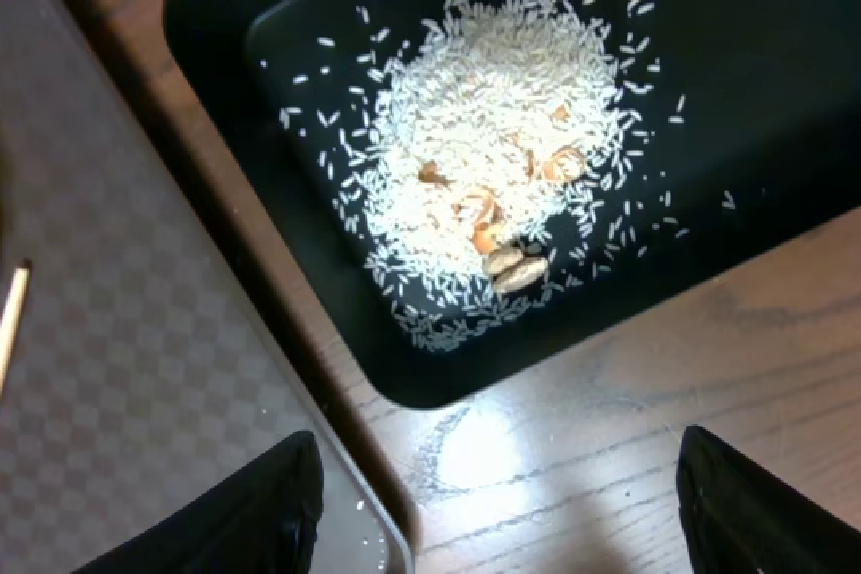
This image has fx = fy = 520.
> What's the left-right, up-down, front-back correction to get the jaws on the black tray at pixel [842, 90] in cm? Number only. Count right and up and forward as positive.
15.0, 5.6, 16.2
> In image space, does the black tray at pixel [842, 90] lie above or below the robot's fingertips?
above
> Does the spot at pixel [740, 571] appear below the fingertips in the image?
yes
